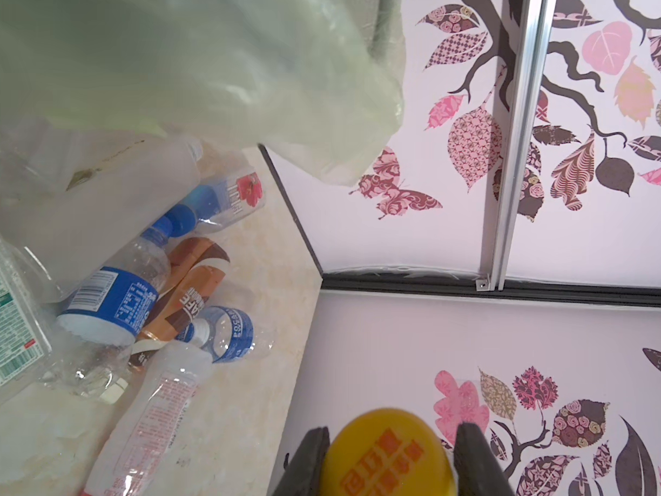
(1) Could you estimate how far the yellow-capped bottle located at (387, 487) is from the camera in cm? Leave out the unit.
Solution: 7.1
(2) Could you estimate how far pixel (110, 232) is from the camera in cm? Leave out the unit.
Solution: 32.1
(3) Could you estimate how far pixel (405, 193) is from the camera in cm? Leave out the unit.
Solution: 70.4
(4) Could you estimate how far pixel (495, 268) is from the camera in cm? Leave out the unit.
Solution: 74.0
(5) Could you estimate how far pixel (379, 384) is from the camera in cm? Leave out the unit.
Solution: 78.8
